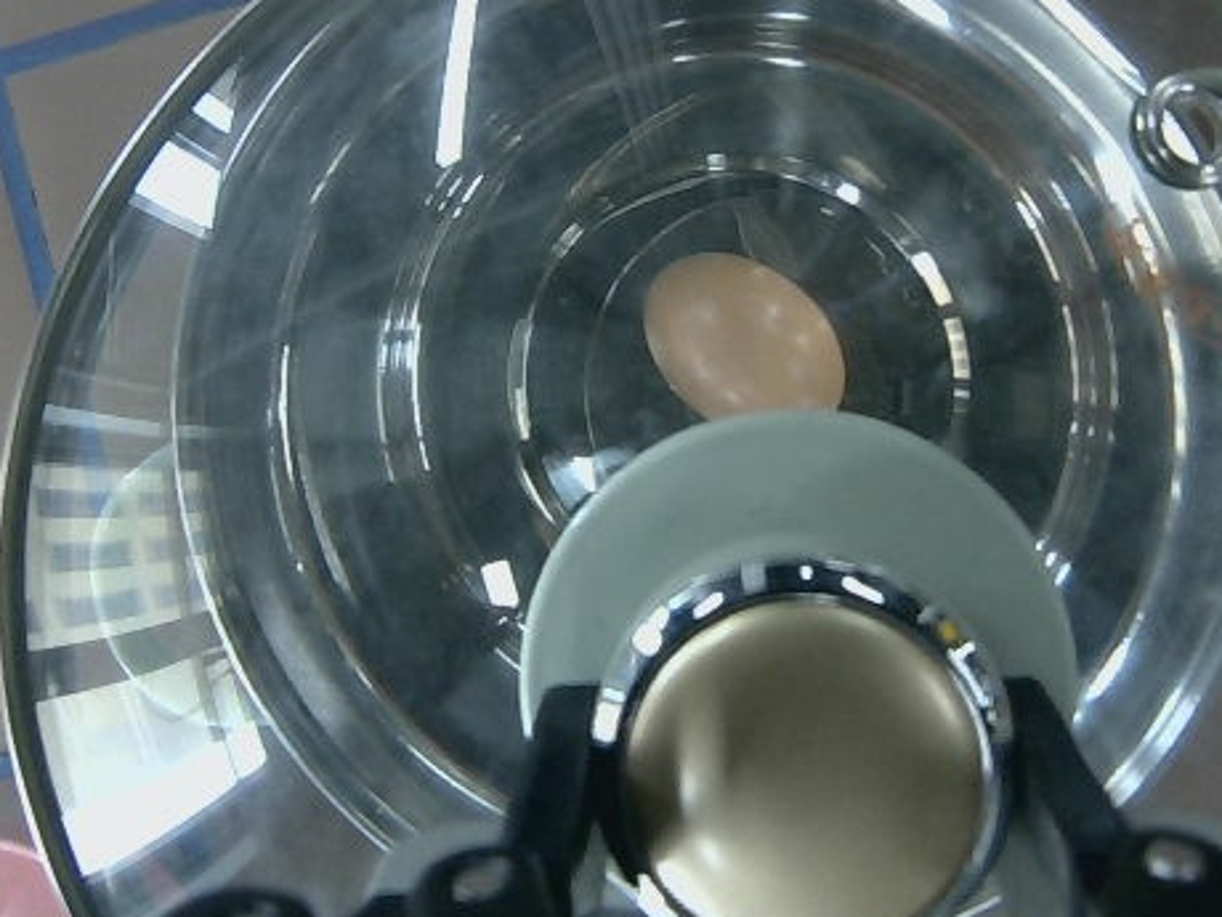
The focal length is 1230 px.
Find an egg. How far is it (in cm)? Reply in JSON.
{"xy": [739, 344], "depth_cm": 30.4}
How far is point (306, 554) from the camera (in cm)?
24.9
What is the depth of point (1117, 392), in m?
0.26
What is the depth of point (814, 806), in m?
0.14
